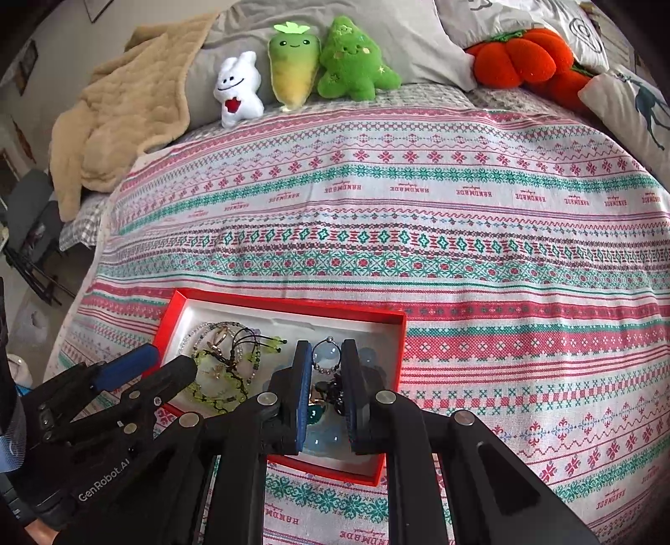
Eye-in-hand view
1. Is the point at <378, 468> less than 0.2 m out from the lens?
yes
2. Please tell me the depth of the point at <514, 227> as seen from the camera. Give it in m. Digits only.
0.202
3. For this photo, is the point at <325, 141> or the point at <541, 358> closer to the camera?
point at <541, 358>
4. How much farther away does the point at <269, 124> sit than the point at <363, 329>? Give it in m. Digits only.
0.200
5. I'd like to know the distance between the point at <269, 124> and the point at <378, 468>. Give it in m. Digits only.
0.440
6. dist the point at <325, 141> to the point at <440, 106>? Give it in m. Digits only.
0.187
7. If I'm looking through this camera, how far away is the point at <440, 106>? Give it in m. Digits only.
0.287
